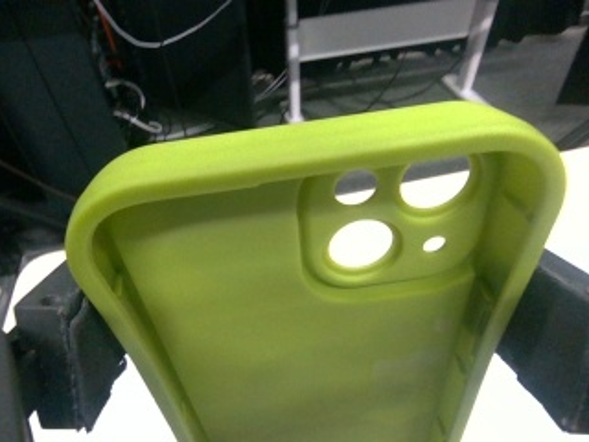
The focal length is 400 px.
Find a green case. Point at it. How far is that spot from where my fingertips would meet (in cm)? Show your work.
Where the fingertips would meet: pixel (306, 244), depth: about 11.2 cm
Green case: pixel (291, 345), depth: about 8.6 cm
Ahead = object depth - fingertip depth = 8.6 - 11.2 = -2.6 cm
Right of the fingertips: about -0.6 cm
Down from the fingertips: about 2.0 cm
Total distance = sqrt(ahead^2 + right^2 + down^2) = sqrt((-2.6)^2 + (-0.6)^2 + 2.0^2) = 3.3 cm
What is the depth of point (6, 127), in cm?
101.4
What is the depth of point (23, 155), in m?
1.057
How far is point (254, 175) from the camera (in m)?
0.054
